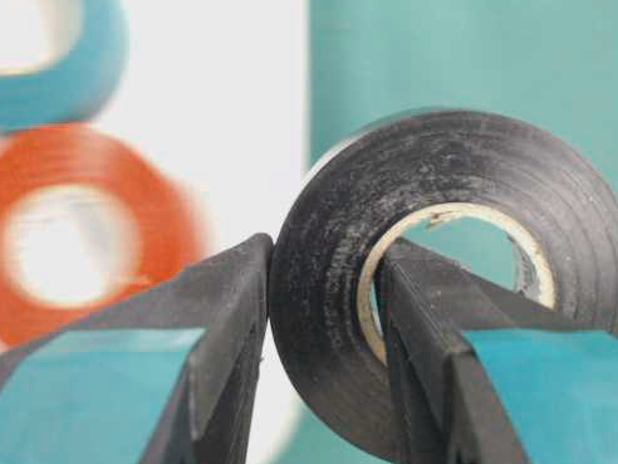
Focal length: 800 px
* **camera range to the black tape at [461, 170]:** 13 centimeters
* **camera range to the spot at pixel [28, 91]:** 24 centimeters
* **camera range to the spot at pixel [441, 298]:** 11 centimeters
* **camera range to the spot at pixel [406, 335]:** 12 centimeters
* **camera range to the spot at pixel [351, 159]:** 13 centimeters
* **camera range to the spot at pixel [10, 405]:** 8 centimeters
